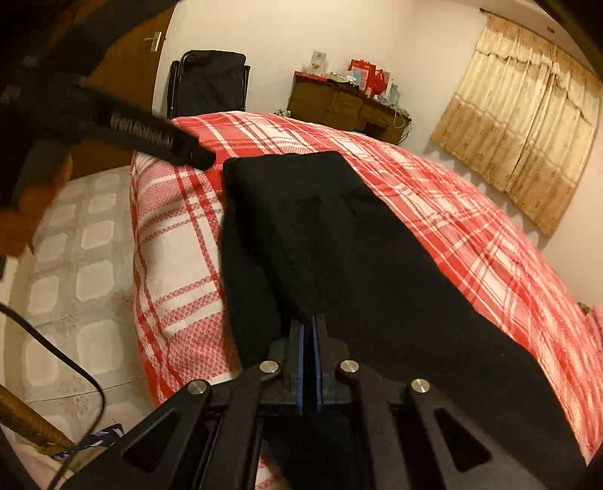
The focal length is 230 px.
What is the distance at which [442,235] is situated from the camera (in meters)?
0.214

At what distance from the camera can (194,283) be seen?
0.097 m

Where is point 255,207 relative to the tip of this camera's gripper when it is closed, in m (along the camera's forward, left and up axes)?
(0.002, 0.029, 0.066)

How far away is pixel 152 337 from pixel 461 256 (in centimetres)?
26.2

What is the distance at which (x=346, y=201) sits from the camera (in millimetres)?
173

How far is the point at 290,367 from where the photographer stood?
0.239ft

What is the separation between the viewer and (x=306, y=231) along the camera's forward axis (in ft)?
0.447

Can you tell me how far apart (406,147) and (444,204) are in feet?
7.386

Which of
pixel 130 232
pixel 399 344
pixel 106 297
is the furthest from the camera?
pixel 130 232

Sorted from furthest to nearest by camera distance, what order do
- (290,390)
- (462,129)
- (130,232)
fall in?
(462,129) → (130,232) → (290,390)

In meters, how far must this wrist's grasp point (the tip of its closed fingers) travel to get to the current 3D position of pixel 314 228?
0.057

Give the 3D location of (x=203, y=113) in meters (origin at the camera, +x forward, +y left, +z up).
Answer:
(1.215, 0.674, 0.970)

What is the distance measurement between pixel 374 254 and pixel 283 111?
6.721 feet

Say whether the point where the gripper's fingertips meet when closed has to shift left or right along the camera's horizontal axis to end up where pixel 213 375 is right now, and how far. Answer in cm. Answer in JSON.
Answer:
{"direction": "left", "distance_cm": 3.7}

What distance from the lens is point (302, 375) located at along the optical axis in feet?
0.231

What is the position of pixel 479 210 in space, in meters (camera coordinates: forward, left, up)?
(0.445, -0.435, 0.120)

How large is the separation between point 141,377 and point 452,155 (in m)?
2.618

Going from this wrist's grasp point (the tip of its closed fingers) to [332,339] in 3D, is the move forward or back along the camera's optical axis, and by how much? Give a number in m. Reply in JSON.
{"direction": "back", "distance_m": 0.043}

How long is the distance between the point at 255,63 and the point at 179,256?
1958 mm

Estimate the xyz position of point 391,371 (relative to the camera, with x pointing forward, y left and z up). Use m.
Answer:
(0.100, -0.043, -0.056)

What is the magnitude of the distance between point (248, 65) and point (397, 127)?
4.890 ft

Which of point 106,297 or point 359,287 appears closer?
point 359,287

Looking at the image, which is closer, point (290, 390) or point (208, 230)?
point (290, 390)

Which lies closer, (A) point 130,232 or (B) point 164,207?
(B) point 164,207

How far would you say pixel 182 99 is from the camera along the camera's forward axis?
1.096m

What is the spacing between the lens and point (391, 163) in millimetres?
330

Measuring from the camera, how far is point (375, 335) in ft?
0.364
